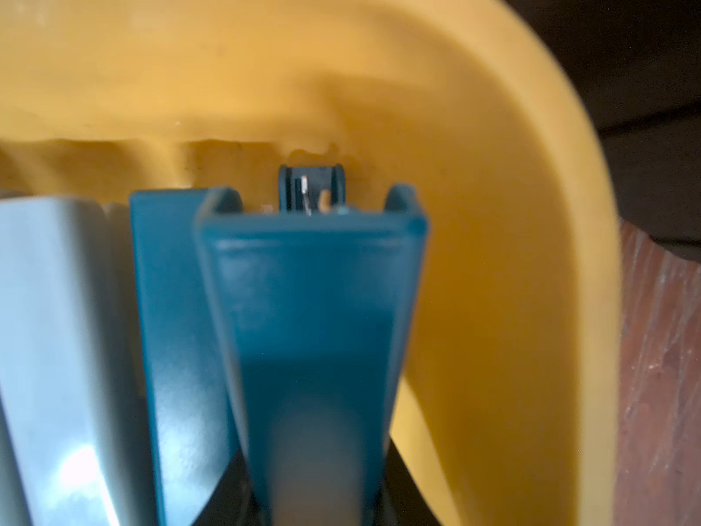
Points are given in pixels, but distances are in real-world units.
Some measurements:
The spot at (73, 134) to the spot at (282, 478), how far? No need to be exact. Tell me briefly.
Roughly 10 centimetres in a straight line.
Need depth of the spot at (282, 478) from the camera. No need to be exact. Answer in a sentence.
I'd say 6 centimetres.
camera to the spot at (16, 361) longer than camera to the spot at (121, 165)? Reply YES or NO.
NO
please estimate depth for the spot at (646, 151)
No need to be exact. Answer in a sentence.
I'd estimate 8 centimetres.
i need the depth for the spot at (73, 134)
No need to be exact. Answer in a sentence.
The camera is 8 centimetres from the spot at (73, 134).
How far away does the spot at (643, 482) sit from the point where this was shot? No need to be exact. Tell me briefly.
Roughly 16 centimetres.
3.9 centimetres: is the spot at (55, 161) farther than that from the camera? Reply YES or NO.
YES
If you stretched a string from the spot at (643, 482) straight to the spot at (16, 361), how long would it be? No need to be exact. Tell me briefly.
25 centimetres or so.
